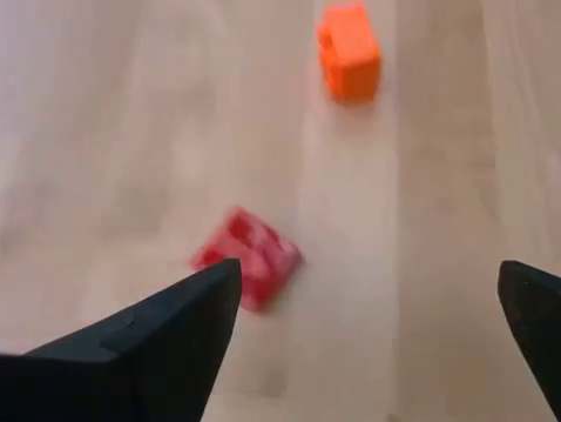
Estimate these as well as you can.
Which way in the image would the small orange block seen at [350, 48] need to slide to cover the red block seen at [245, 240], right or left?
Left.

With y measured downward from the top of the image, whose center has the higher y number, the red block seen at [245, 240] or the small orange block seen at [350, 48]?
The red block.

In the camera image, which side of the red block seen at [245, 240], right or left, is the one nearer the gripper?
Right.

